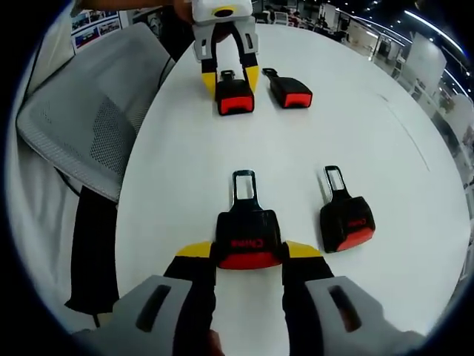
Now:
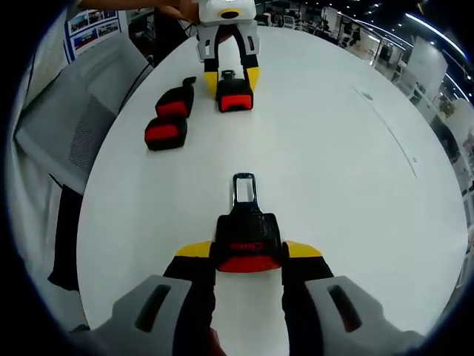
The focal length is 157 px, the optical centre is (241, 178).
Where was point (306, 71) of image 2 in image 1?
[333, 75]
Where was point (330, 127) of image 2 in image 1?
[365, 129]
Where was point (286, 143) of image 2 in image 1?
[342, 143]
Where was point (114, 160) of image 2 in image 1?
[167, 155]
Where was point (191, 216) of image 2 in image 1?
[292, 211]
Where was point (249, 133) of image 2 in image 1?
[314, 133]
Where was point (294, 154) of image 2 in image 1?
[350, 153]
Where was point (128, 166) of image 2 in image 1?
[193, 162]
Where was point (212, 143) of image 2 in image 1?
[287, 140]
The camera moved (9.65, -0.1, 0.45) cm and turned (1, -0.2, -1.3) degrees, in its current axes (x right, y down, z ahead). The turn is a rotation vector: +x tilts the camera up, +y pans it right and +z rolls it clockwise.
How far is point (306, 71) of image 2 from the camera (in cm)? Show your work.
Same point in image 1: (333, 75)
Lens distortion: too large to triangulate
Estimated depth ≈ 31.2 cm
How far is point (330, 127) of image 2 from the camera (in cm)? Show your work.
Same point in image 1: (365, 129)
Lens distortion: too large to triangulate
Estimated depth ≈ 21.7 cm
